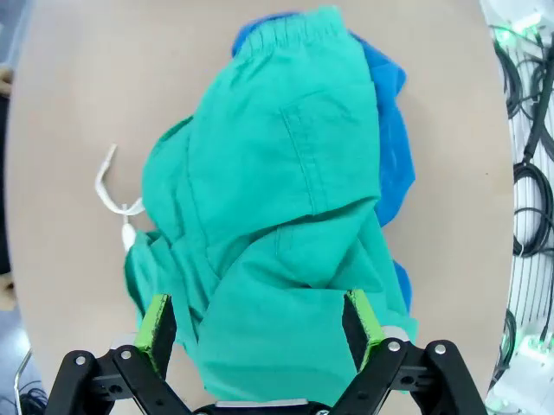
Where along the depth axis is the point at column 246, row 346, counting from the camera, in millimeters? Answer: 168mm
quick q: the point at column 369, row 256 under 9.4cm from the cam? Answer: no
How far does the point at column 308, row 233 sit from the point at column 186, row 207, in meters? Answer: 0.08m
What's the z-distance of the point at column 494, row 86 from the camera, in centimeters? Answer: 30cm
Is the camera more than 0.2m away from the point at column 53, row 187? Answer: yes
